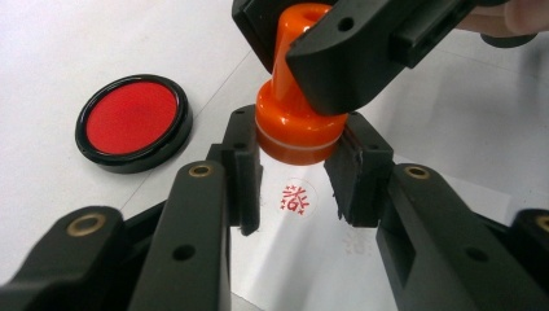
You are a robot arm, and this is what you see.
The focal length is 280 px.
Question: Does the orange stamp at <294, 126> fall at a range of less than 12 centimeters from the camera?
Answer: Yep.

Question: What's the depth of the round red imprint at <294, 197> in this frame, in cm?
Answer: 15.2

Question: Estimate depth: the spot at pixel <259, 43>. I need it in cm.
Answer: 7.4

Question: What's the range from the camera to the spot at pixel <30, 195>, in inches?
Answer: 6.3

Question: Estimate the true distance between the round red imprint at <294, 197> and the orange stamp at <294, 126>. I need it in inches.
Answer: 3.3

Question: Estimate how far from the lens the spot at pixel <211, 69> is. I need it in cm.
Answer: 20.6

